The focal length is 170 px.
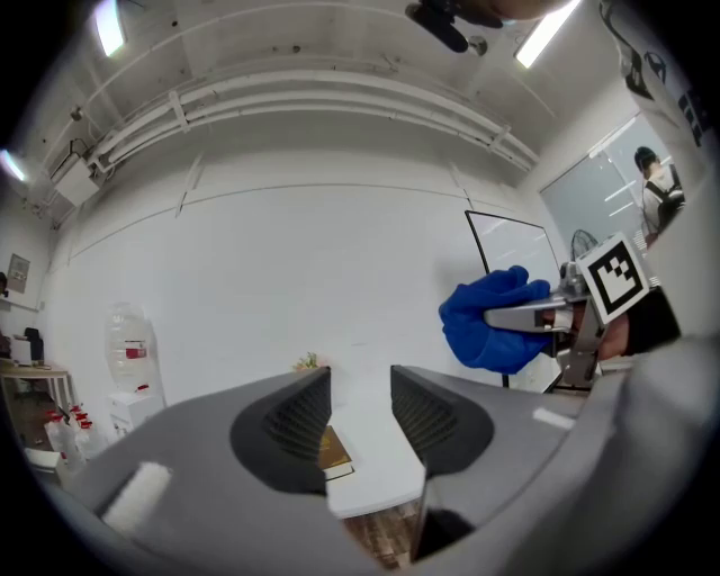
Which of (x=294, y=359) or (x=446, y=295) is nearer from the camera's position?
(x=294, y=359)

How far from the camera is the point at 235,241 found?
88.0cm

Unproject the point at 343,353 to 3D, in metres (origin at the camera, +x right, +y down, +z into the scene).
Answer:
(-0.091, 0.349, 0.827)

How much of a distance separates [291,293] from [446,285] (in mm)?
966

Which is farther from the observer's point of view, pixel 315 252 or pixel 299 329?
pixel 315 252

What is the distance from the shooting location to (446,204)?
133.5cm

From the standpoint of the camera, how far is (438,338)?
95.1 centimetres

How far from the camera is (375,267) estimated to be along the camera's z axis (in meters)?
1.007

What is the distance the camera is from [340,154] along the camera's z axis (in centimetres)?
126.4

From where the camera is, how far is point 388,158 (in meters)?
1.376

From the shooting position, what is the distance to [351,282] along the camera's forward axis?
95.0cm

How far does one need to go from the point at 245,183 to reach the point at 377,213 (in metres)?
1.006

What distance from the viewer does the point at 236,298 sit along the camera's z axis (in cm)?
79.7

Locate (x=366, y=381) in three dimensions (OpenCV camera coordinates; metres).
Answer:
(0.024, 0.496, 0.802)

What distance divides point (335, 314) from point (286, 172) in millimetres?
1126

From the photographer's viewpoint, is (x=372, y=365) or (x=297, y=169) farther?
(x=297, y=169)

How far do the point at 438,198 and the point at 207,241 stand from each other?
1.794 m

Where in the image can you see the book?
(332, 450)
